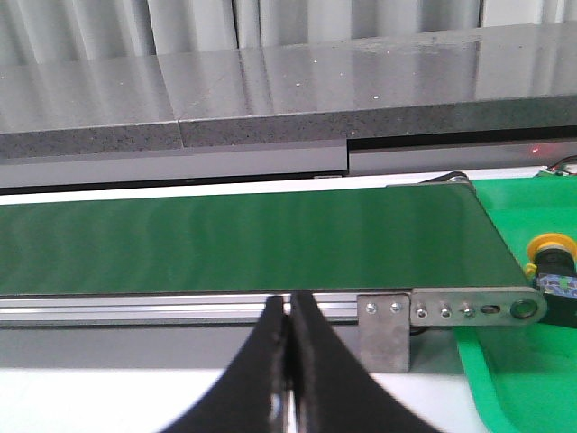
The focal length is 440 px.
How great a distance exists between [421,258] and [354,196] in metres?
0.109

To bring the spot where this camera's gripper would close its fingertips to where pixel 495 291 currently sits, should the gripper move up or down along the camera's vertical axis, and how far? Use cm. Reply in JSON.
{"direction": "down", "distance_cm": 2.1}

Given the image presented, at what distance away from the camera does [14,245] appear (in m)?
0.386

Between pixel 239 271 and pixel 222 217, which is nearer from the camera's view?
pixel 239 271

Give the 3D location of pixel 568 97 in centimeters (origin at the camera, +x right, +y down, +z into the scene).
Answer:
(33.3, -12.7, 52.7)

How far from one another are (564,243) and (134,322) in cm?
35.4

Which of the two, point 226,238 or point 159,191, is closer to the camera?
point 226,238

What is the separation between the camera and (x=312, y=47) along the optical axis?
97.9cm

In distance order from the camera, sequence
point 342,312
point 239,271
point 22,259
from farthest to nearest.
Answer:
point 22,259 > point 239,271 > point 342,312

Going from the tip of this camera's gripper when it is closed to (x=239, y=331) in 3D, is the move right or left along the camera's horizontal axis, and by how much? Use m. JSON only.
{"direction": "left", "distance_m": 0.042}

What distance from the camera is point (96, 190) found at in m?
0.648

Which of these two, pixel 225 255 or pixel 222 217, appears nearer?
pixel 225 255

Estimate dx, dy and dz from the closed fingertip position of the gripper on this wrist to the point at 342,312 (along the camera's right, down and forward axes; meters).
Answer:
(0.035, 0.040, 0.184)

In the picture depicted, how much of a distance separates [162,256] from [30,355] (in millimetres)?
139

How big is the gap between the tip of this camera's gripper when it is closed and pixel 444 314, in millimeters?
200

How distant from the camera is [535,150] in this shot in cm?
57.8

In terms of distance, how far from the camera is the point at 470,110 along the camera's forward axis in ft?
1.781

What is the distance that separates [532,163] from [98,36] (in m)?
1.052

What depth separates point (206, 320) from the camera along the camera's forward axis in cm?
31.8

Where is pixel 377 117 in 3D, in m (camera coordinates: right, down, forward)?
(0.115, -0.111, 0.558)

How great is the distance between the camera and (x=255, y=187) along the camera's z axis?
0.611 metres

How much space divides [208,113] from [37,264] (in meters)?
0.316

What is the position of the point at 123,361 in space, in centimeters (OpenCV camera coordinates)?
(-12.7, 12.2, 35.2)

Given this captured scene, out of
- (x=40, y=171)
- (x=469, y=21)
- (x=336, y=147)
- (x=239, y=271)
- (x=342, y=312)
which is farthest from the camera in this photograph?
(x=469, y=21)

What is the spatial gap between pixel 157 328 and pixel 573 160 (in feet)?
1.755

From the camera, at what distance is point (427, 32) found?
1.026 meters

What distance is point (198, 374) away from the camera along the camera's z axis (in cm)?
33.3
